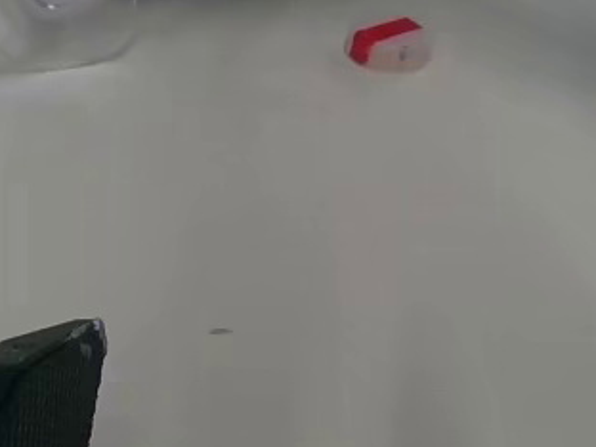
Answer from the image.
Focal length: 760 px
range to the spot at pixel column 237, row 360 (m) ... 0.216
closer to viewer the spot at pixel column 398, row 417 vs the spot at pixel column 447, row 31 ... spot at pixel column 398, row 417
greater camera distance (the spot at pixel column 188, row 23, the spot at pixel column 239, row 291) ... spot at pixel column 188, row 23
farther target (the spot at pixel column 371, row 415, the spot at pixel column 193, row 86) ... spot at pixel column 193, row 86
